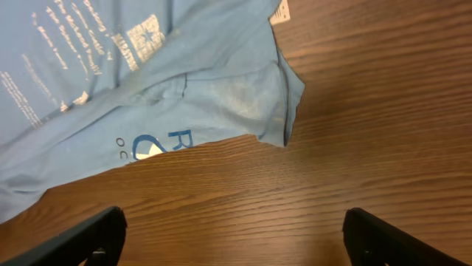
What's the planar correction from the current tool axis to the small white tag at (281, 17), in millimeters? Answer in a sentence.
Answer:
The in-plane displacement from the gripper axis to the small white tag at (281, 17) amounts to 49mm right and 77mm up.
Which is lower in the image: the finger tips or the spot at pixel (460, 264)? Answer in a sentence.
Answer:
In the image, the spot at pixel (460, 264) appears lower than the finger tips.
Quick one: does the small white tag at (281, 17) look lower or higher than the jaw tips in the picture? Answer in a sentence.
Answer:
In the picture, the small white tag at (281, 17) appears higher than the jaw tips.
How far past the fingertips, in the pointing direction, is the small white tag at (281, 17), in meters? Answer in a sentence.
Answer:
To be level with the small white tag at (281, 17), the gripper must still advance 0.207m.
